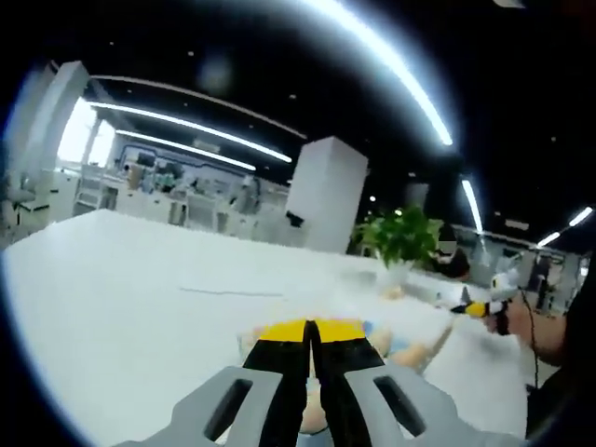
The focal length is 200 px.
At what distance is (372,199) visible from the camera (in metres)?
3.96

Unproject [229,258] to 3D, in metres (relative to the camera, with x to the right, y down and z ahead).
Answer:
(-0.246, 0.101, 0.595)

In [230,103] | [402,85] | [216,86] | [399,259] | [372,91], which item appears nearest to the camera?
[399,259]

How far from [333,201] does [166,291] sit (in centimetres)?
327.8

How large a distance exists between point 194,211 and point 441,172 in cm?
449.6

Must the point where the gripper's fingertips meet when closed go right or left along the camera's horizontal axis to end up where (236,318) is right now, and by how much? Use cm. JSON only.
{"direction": "left", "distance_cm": 11.2}

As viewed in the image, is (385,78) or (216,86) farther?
(216,86)

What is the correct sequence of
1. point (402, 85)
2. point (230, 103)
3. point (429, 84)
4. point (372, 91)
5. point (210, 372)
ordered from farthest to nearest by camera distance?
1. point (230, 103)
2. point (372, 91)
3. point (402, 85)
4. point (429, 84)
5. point (210, 372)

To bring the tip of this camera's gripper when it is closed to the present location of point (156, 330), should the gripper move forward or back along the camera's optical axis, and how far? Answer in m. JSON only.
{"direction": "forward", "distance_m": 0.048}

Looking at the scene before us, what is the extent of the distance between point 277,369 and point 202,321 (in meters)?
0.24

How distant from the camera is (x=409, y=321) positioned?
0.35 metres

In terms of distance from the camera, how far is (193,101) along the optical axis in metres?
2.89

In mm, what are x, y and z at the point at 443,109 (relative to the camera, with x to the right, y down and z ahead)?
(1799, -1541, 1782)

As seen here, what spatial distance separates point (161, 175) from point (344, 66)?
173.74 inches

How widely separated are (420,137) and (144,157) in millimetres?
5947

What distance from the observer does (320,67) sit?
192.0 cm

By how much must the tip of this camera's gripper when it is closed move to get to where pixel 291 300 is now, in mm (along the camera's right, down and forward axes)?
(-30, 113, 295)

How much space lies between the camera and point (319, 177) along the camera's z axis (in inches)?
133.10

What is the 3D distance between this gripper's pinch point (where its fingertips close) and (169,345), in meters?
0.18

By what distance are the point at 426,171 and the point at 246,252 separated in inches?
169.44

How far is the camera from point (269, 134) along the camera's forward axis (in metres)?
4.09

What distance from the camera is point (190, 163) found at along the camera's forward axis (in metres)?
4.00

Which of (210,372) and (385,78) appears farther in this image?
(385,78)

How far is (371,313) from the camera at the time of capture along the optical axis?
36.9 cm

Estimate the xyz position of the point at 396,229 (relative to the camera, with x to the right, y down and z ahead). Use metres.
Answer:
(0.353, 0.010, 0.725)

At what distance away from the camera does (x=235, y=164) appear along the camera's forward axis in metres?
4.47

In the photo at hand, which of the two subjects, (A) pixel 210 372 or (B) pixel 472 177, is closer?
(A) pixel 210 372
